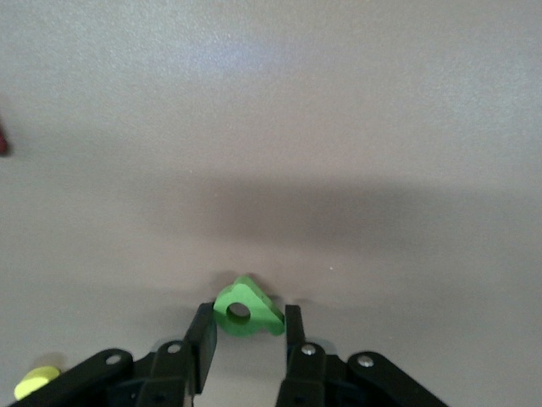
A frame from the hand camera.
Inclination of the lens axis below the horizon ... 77 deg
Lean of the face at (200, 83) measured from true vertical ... 90 deg
